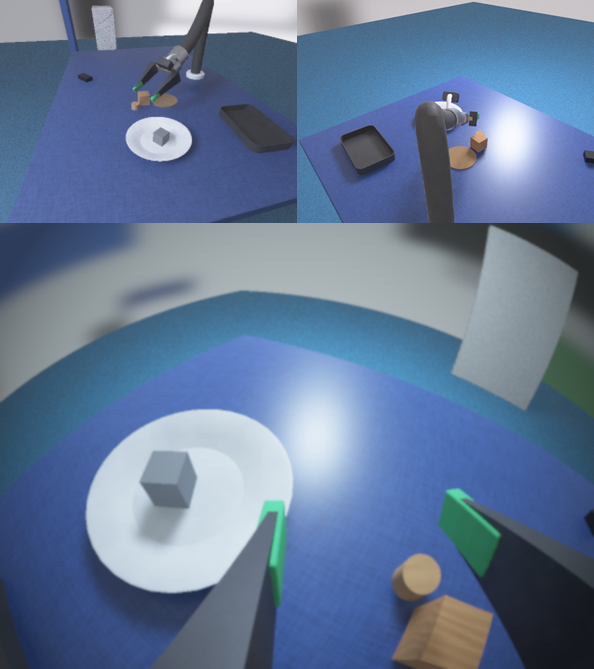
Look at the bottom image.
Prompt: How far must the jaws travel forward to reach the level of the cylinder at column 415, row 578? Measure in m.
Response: 0.015 meters

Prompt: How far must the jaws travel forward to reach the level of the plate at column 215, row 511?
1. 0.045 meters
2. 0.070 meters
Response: 2

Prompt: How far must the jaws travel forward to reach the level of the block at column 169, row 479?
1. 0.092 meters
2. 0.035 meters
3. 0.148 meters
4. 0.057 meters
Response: 4

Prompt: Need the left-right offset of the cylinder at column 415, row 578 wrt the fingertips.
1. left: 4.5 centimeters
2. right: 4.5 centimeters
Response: 2

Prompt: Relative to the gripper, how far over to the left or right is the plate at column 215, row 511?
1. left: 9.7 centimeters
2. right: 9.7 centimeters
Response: 1

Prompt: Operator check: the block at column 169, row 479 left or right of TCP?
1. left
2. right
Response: 1

